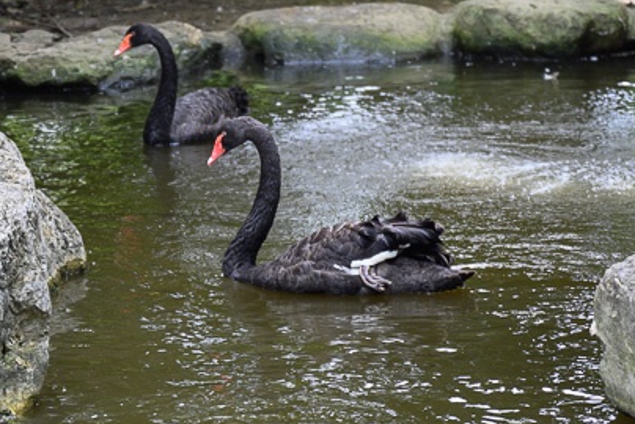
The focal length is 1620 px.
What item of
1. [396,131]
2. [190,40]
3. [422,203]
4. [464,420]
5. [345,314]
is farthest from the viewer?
[190,40]

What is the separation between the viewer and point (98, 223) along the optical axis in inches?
288

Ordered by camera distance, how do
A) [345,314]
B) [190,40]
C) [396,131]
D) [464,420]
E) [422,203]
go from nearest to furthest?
1. [464,420]
2. [345,314]
3. [422,203]
4. [396,131]
5. [190,40]

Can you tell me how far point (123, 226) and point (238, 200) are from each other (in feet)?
2.37

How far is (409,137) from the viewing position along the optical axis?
8929 mm

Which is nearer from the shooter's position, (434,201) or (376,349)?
(376,349)

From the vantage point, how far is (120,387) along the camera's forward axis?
5.26 meters

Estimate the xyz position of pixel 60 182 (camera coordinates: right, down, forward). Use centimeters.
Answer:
(-128, -15, 808)

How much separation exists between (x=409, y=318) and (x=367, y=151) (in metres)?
2.68

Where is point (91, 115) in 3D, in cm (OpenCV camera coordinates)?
(-137, -59, 983)

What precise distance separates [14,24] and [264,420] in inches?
287

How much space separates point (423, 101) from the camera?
9.95 meters

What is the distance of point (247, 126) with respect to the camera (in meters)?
6.98

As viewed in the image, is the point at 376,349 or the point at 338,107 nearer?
the point at 376,349

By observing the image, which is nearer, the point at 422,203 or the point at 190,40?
the point at 422,203

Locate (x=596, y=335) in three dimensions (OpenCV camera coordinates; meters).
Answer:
(0.88, 0.39, 5.18)

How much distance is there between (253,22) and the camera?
1149cm

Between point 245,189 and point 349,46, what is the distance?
3.53 metres

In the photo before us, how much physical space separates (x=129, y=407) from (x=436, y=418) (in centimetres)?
95

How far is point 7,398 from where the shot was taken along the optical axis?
502 centimetres

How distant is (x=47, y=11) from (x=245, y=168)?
436 cm

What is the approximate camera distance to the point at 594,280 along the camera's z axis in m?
6.33

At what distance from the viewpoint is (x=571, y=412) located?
5063mm
